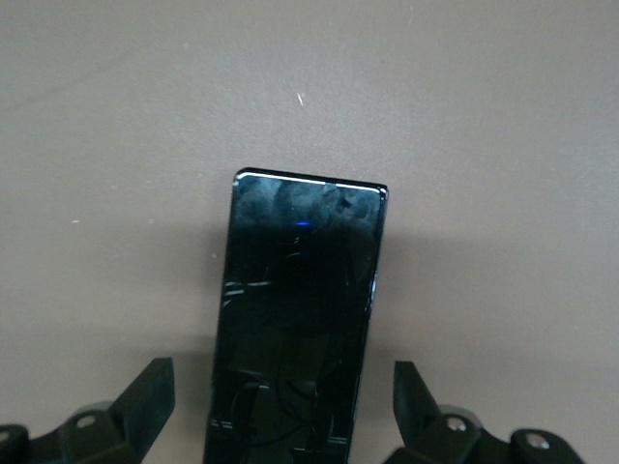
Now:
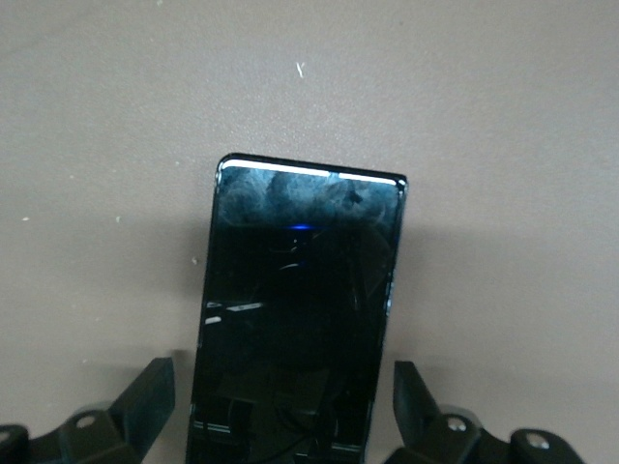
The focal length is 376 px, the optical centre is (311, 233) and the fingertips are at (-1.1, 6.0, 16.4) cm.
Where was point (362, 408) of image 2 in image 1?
[351, 394]
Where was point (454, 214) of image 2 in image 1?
[427, 216]
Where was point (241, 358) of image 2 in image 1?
[252, 336]
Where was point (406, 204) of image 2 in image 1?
[387, 208]
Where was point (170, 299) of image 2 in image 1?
[193, 288]
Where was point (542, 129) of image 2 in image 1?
[498, 146]
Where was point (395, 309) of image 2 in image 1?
[379, 295]
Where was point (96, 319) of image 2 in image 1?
[131, 304]
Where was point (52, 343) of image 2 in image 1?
[92, 326]
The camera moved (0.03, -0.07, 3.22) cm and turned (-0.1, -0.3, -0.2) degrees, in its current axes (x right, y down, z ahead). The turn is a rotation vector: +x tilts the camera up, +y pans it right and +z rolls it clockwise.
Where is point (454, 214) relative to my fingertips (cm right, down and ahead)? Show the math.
In image 1: (427, 216)
Lens distortion: small
Corrected for the turn = (427, 216) rotated by (0.1, 0.3, 0.2) degrees = (429, 216)
Disparity in x = 429 - 454 = -25 px
Pixels from centre = 429 - 311 = 118 px
Depth = (focal length * move right - pixels from centre * move ahead) / disparity = (376 * 0.03 - 118 * 3.22) / (-25) = (11.28 - 379.96) / (-25) = -368.68 / (-25) = 14.7 cm
Right of the camera = (x - centre x) * depth / focal length = (454 - 311) * 14.7 / 376 = 5.6 cm
Down from the camera = (y - centre y) * depth / focal length = (214 - 233) * 14.7 / 376 = -0.7 cm
Offset = (right, down, depth) - fingertips = (5.6, -0.7, 14.7) - (-1.1, 6.0, 16.4) = (6.7, -6.7, -1.7) cm
Would closing now pinch that exact spot? no
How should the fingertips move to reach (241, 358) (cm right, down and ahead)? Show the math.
In image 1: (252, 336)
Lens distortion: small
Corrected for the turn = (252, 336) rotated by (0.1, 0.3, 0.2) degrees = (254, 335)
Disparity in y = 335 - 358 = -23 px
Pixels from centre = 335 - 233 = 102 px
Depth = (focal length * move down - pixels from centre * move ahead) / disparity = (376 * (-0.07) - 102 * 3.22) / (-23) = (-26.32 - 328.44) / (-23) = -354.76 / (-23) = 15.4 cm
Right of the camera = (x - centre x) * depth / focal length = (241 - 311) * 15.4 / 376 = -2.9 cm
Down from the camera = (y - centre y) * depth / focal length = (358 - 233) * 15.4 / 376 = 5.1 cm
Offset = (right, down, depth) - fingertips = (-2.9, 5.1, 15.4) - (-1.1, 6.0, 16.4) = (-1.8, -0.9, -1.0) cm
Would closing now pinch that exact spot? yes
